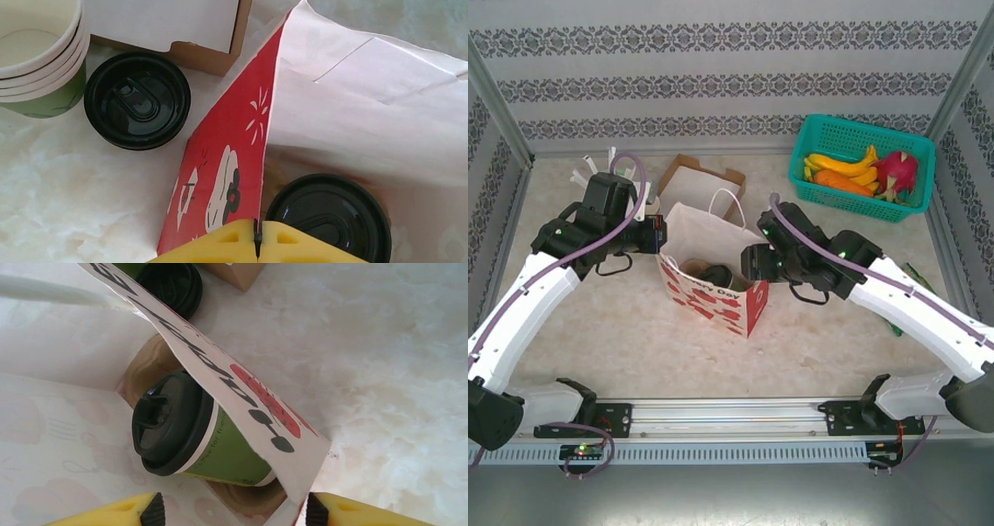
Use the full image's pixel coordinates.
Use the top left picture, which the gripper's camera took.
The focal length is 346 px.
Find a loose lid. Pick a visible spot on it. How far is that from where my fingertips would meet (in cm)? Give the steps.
Where the fingertips would meet: pixel (258, 239), depth ≈ 9.4 cm
Loose lid: pixel (137, 100), depth ≈ 31.7 cm
Forward = object depth - fingertip depth = 31.7 - 9.4 = 22.3 cm
Right of the fingertips ≈ -11.0 cm
Down from the fingertips ≈ -4.6 cm
Straight-line distance = sqrt(forward^2 + right^2 + down^2) = sqrt(22.3^2 + (-11.0)^2 + (-4.6)^2) = 25.3 cm
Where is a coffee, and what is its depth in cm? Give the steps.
Location: (331, 216)
Edge pixels: (283, 189), (390, 234)
Span in pixels = sqrt((390 - 283)^2 + (234 - 189)^2) = 116 px
True span ≈ 7.8 cm
Depth = focal length * true span / span in pixels = 346 * 7.8 / 116 = 23.3 cm
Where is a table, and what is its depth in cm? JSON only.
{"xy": [61, 207], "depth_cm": 29.3}
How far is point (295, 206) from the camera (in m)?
0.24
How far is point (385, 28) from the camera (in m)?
0.47
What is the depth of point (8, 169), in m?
0.29
